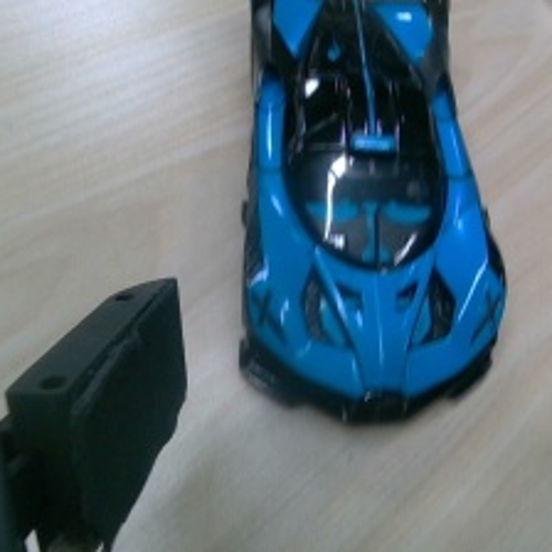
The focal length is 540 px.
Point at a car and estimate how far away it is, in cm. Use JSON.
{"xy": [373, 274], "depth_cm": 13.3}
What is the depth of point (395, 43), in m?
0.17
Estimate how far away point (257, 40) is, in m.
0.17
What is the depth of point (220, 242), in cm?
15.9
